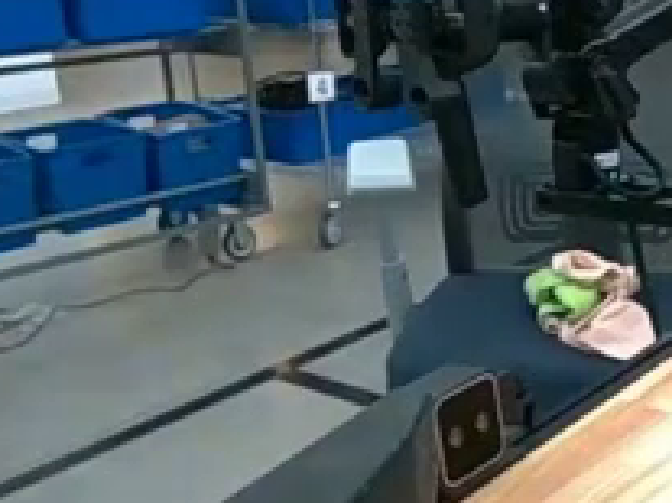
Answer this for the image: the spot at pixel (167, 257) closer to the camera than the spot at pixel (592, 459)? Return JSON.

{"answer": false}

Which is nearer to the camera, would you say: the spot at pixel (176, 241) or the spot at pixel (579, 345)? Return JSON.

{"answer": "spot at pixel (579, 345)"}

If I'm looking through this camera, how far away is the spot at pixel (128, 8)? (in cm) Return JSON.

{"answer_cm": 372}

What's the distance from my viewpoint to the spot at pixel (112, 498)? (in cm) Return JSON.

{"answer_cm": 239}

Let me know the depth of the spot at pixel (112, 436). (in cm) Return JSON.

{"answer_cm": 266}

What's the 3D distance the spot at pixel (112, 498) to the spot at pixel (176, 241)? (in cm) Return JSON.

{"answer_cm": 191}

